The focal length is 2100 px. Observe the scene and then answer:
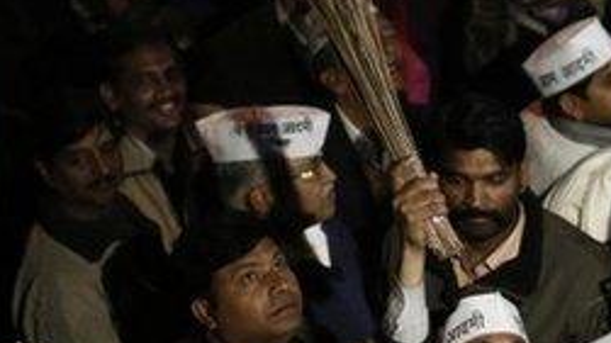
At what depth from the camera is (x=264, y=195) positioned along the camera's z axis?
5448mm

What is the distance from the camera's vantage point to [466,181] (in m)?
5.03

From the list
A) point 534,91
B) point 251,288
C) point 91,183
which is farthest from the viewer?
point 534,91

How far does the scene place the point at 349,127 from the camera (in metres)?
5.92

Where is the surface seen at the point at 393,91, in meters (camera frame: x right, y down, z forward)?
(0.20, -0.19, 4.90)

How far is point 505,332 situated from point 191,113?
2286 millimetres

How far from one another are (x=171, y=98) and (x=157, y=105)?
0.18ft

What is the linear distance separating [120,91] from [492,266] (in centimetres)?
164

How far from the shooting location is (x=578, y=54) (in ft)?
18.8

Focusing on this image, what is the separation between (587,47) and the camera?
18.8 ft

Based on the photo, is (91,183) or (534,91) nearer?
(91,183)

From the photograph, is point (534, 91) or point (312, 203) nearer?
point (312, 203)

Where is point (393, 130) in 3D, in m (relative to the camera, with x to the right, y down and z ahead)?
(0.20, -0.09, 4.81)

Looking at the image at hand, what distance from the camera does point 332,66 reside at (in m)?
5.99

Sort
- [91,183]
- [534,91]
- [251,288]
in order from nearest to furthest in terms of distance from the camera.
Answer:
[251,288] < [91,183] < [534,91]

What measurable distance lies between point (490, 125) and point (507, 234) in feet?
0.89

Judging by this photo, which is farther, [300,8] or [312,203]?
[300,8]

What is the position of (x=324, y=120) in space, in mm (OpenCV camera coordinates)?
(51, -135, 5537)

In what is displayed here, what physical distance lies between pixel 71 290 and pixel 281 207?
0.58 meters

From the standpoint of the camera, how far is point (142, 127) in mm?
6228

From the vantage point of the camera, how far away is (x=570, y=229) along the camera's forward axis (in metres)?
5.15

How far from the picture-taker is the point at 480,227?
500cm

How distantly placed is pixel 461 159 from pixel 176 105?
1478mm
